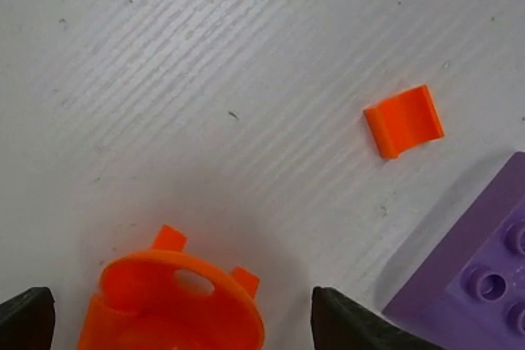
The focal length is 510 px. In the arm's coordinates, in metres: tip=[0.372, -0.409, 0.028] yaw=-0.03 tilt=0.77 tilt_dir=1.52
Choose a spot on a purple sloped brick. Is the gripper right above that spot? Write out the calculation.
Purple sloped brick: pixel (503, 262)
Spot straight below the gripper: (178, 299)
Error right in the picture ≈ 0.089 m
Error up in the picture ≈ 0.012 m
Picture right, in the arm's axes = (cos(yaw), sin(yaw)) = (cos(-0.03), sin(-0.03)) = (1.000, -0.030)
Picture up, in the arm's axes = (-sin(yaw), cos(yaw)) = (0.030, 1.000)
Move = error right * picture right + error up * picture up = 0.089 * (1.000, -0.030) + 0.012 * (0.030, 1.000) = (0.089, 0.009) m
New position = tip + move = (0.372, -0.409) + (0.089, 0.009) = (0.461, -0.400) m
Length of the move = sqrt(0.089^2 + 0.009^2) = 0.089 m
Lined up (within 0.02 m)? 0.089 >= 0.02, so no
